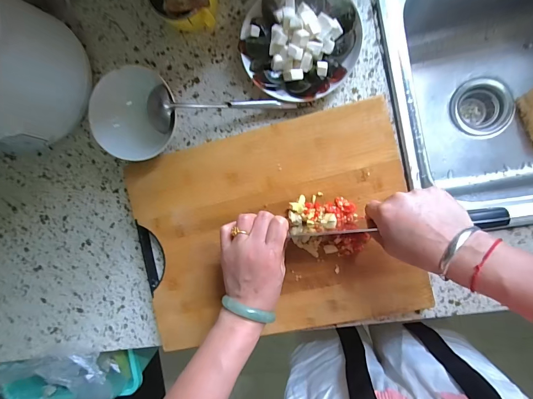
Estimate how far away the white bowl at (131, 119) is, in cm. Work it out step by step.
Edges: (131, 64), (131, 161)
Real size ≈ 14.3 cm
Size in pixels = 161 - 64 = 97 px
Focal length ≈ 320 px
Depth = focal length · real size / size in pixels = 320 · 14.3 / 97 = 47.2 cm
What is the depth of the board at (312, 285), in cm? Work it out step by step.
Edges: (132, 217), (400, 154)
Real size ≈ 39.4 cm
Size in pixels = √((400 - 132)² + (217 - 154)²) = 275 px
Depth = focal length · real size / size in pixels = 320 · 39.4 / 275 = 45.8 cm
